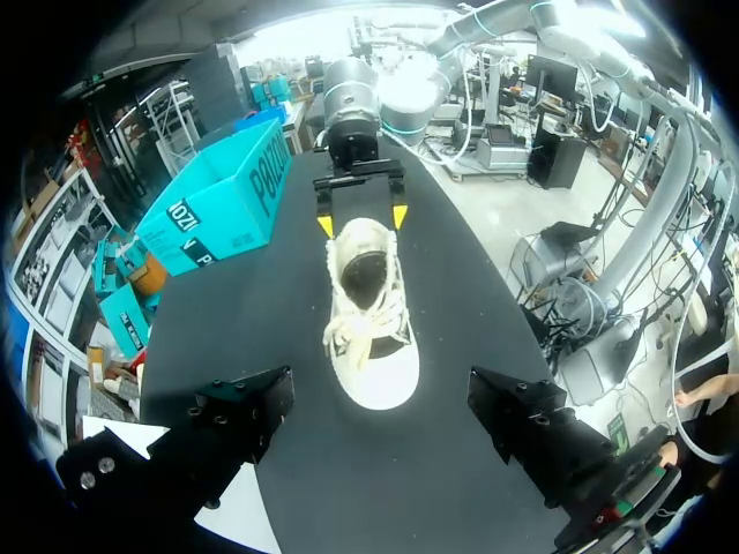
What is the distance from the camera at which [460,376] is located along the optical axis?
0.26 m

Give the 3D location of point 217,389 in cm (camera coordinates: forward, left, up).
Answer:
(6.5, 5.5, -3.6)

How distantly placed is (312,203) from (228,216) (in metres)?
0.19

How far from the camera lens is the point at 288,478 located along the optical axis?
202 millimetres

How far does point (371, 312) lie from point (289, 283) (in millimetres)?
193

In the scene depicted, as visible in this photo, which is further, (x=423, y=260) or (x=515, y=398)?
(x=423, y=260)

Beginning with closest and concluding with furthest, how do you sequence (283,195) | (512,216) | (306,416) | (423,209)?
(306,416) → (423,209) → (283,195) → (512,216)

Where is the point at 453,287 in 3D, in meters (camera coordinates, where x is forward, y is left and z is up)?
(0.338, -0.108, -0.005)

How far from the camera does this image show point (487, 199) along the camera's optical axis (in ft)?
5.28

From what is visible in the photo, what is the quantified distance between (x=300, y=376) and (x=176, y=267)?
15.44 inches

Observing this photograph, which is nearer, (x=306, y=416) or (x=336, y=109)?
(x=306, y=416)

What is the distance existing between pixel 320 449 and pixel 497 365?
0.766 ft

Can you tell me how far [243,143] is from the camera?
1.849 feet

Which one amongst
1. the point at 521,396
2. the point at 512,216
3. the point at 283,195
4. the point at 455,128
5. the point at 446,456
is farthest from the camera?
the point at 455,128

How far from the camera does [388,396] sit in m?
0.24

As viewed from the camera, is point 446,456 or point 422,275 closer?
point 446,456

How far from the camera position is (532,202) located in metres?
1.58

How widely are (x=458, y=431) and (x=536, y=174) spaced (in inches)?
89.73

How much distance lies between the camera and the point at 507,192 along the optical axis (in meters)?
1.65

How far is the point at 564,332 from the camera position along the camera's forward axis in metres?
0.82

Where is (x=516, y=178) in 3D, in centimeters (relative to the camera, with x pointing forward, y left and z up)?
(178.2, -124.7, 95.4)

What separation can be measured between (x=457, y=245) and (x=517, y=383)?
33.6 centimetres

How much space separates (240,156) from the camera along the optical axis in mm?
593
